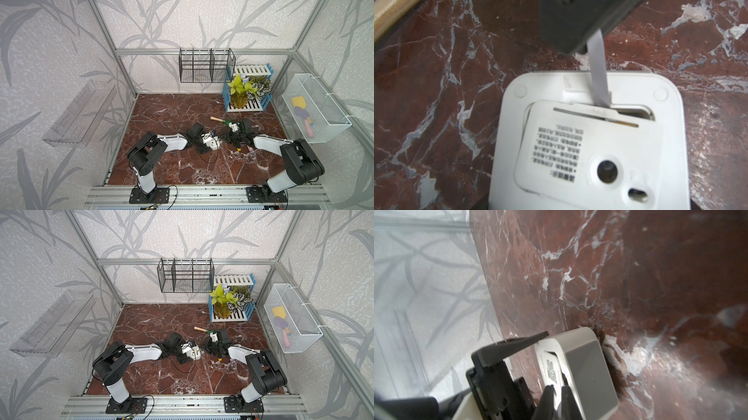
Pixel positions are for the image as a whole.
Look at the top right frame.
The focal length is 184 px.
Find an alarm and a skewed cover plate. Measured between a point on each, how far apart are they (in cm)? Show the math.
Alarm: at (589, 160), depth: about 7.7 cm
Skewed cover plate: at (620, 149), depth: about 7.6 cm
Gap in the image plane: about 1.3 cm
Depth gap = 7.7 - 7.6 = 0.1 cm
Straight-line distance = sqrt(gap in the image plane^2 + depth gap^2) = sqrt(1.3^2 + 0.1^2) = 1.3 cm
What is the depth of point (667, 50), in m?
0.139
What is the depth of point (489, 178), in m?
0.124
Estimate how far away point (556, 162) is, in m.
0.078
